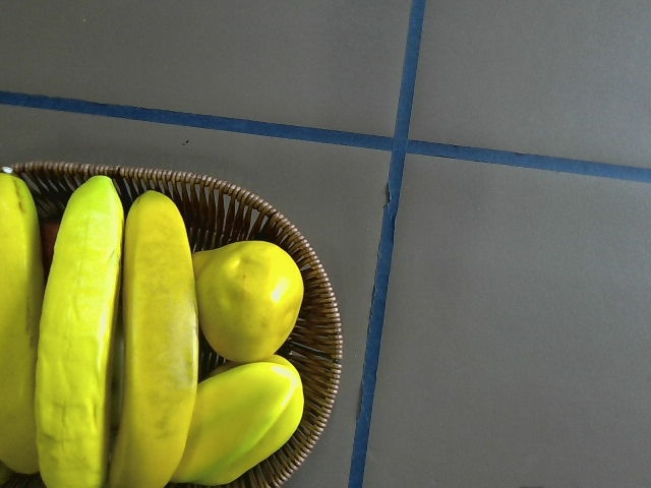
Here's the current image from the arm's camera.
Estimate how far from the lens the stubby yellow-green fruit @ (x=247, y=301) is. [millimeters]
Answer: 266
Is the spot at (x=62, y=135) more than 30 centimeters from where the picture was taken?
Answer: Yes.
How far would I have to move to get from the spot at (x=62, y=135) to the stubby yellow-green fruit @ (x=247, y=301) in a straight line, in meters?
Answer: 0.212
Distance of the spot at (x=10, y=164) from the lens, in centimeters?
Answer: 35.6
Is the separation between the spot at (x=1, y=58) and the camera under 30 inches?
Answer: Yes.
